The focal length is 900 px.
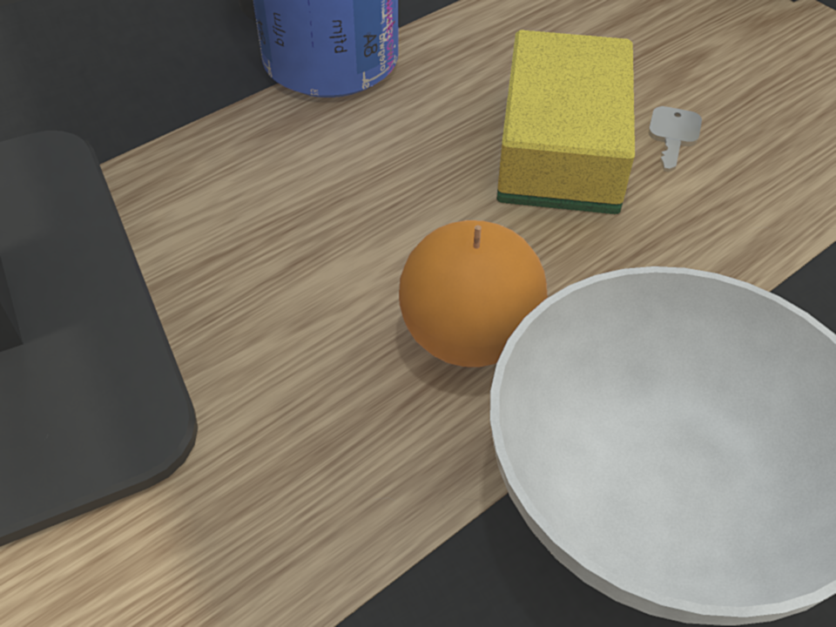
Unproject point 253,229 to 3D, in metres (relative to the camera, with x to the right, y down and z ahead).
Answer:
(-0.078, -0.040, 0.428)

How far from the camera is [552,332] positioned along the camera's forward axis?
1.134 feet

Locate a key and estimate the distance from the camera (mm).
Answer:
(674, 131), 471 mm

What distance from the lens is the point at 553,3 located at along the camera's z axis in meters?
0.553

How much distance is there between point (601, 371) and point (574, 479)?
4.7cm

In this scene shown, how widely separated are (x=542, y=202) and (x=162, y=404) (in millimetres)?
202

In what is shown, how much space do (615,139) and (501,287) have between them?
0.118 m

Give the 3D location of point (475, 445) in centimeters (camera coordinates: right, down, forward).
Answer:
(2.3, 5.2, 35.4)

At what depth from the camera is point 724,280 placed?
1.128 feet

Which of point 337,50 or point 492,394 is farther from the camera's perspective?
point 337,50

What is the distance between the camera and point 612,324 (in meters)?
0.358

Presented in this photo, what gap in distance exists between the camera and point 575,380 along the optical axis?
0.356 meters

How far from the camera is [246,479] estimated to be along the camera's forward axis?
1.128 feet

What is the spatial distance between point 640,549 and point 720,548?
2.9 centimetres

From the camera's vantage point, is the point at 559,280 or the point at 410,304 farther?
the point at 559,280

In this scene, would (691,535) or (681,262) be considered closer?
(691,535)

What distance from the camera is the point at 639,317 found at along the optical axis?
359 mm

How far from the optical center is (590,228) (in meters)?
0.430
